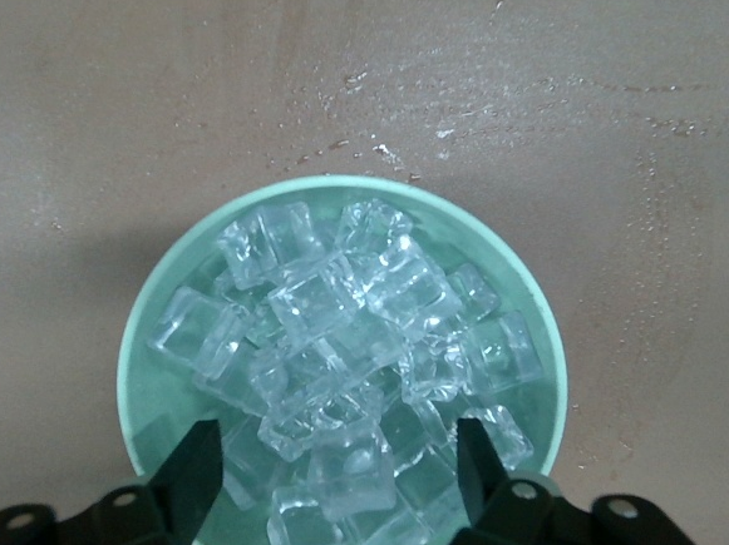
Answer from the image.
Are the robot's fingers to the right of the ice at pixel (299,531)? True or false?
Answer: true
Please indicate whether the gripper jaws are to the right or left of the green bowl at pixel (159,401) in the image.
Answer: right
Say whether the green bowl at pixel (159,401) appears up or down from the ice at pixel (299,531) in the image.
Answer: up
